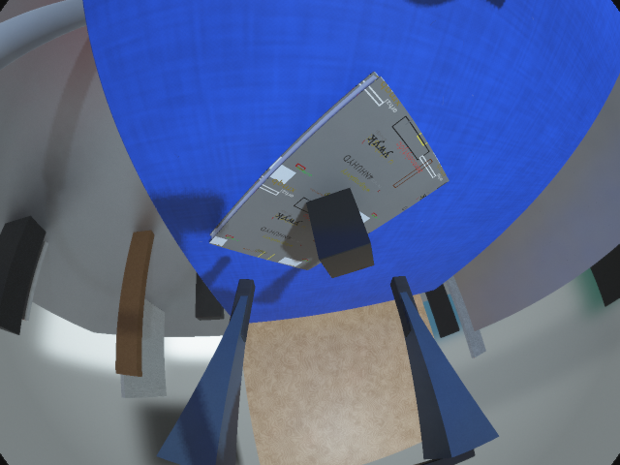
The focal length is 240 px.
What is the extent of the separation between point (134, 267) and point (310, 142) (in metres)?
1.438

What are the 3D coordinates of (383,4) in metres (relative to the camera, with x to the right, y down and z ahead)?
(0.038, -0.120, 0.079)

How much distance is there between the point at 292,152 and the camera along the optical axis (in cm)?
15.2

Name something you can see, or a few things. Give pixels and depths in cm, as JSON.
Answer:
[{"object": "block", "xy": [340, 233], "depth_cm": 16.5}, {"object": "book", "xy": [329, 163], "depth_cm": 16.0}]

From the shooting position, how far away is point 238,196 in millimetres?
184

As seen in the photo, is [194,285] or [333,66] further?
[194,285]

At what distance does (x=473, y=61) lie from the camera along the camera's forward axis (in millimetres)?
105

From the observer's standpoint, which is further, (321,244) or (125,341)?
(125,341)

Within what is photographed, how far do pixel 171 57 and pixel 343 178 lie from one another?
0.465 ft

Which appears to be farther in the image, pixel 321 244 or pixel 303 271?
pixel 303 271

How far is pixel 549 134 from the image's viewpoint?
0.531ft

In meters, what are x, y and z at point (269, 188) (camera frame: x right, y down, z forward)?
(-0.029, -0.032, 0.169)

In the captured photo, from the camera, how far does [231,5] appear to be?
0.233 feet

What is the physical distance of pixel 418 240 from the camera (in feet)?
1.033

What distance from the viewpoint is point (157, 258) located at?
153.9 centimetres

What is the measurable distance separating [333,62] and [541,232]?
0.564m

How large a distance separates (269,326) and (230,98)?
23.97 inches

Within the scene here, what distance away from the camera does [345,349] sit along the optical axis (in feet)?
1.967
